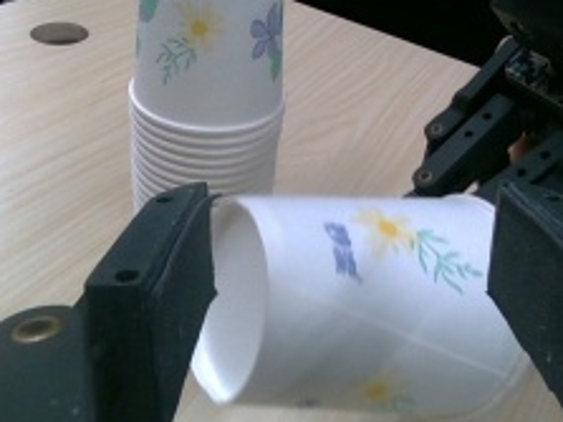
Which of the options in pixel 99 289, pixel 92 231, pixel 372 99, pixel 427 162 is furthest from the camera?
pixel 372 99

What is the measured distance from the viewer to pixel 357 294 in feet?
0.477

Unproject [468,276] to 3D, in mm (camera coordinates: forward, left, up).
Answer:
(156, -54, -19)

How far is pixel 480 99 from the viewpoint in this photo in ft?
0.712

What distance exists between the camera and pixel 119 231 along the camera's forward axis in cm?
32.1

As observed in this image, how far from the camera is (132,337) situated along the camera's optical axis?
0.232ft

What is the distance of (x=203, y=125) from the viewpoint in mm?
232

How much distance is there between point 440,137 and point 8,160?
278 mm

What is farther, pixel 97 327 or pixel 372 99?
pixel 372 99

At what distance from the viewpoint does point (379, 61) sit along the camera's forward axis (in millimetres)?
541

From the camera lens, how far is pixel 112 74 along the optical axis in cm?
45.3

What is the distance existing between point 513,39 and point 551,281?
0.479ft

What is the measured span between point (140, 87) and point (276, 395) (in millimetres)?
146

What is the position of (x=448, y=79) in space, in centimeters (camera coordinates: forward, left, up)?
(53.3, -16.5, 13.0)

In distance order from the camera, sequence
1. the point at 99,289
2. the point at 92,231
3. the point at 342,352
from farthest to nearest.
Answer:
1. the point at 92,231
2. the point at 342,352
3. the point at 99,289

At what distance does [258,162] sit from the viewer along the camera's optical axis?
257mm

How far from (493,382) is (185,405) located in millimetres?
140

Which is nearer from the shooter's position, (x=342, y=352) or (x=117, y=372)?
(x=117, y=372)

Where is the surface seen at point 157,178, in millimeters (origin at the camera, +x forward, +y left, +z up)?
(256, 57, 15)

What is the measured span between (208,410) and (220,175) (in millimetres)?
104

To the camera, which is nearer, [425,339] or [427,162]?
[425,339]

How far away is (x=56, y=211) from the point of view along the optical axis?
32.7 centimetres

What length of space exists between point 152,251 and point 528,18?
14.7 cm
